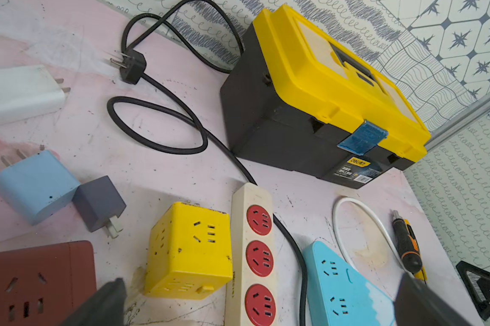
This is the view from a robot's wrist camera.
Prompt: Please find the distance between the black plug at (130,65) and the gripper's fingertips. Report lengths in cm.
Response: 34.8 centimeters from the fingertips.

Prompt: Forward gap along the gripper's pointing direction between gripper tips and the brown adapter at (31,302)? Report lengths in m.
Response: The brown adapter at (31,302) is 0.043 meters ahead.

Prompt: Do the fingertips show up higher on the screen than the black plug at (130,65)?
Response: No.

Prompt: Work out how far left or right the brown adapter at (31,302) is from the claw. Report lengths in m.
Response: It comes to 0.132 meters to the left.

